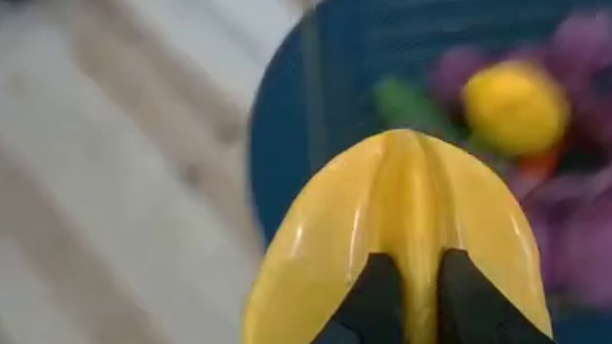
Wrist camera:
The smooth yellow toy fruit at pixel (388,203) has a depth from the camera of 0.111m.
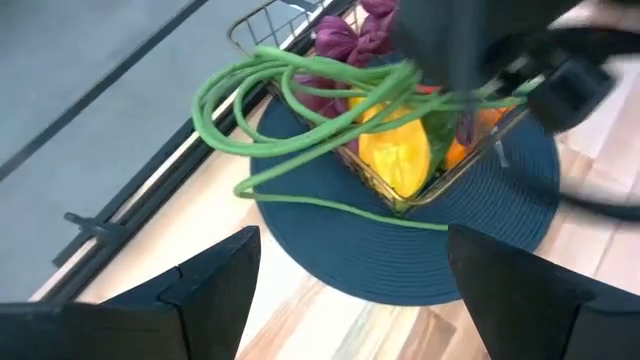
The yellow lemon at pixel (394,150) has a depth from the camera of 0.311m.
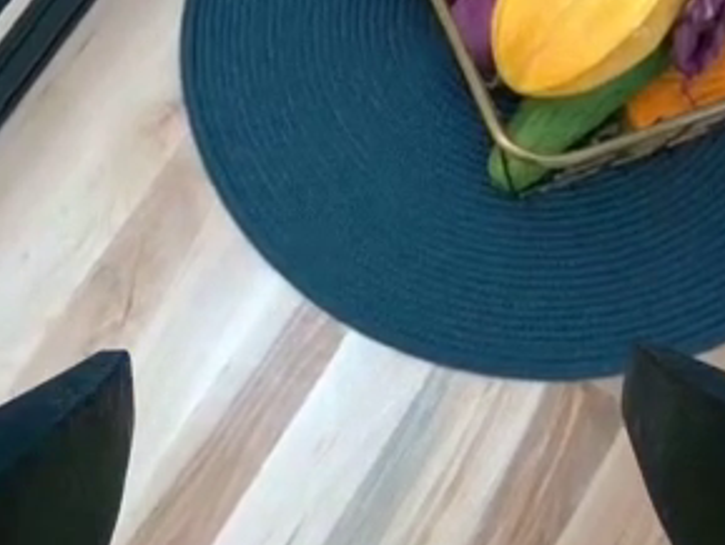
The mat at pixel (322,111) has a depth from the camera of 0.429m.
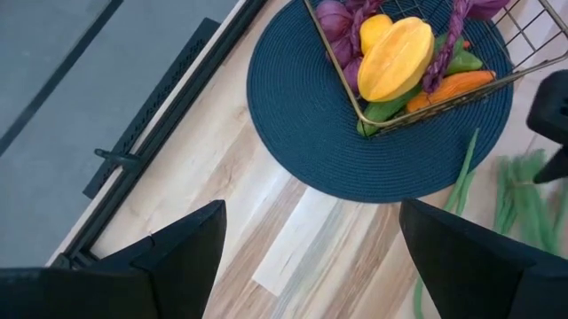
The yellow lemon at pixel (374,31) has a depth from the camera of 0.344m.
